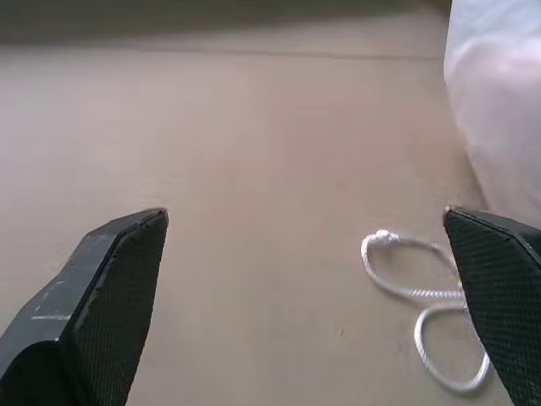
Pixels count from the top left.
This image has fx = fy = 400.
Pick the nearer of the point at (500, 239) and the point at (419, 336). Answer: The point at (500, 239)
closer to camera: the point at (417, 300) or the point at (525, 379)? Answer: The point at (525, 379)
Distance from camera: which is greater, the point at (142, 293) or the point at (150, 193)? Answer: The point at (150, 193)
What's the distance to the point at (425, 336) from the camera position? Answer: 178mm
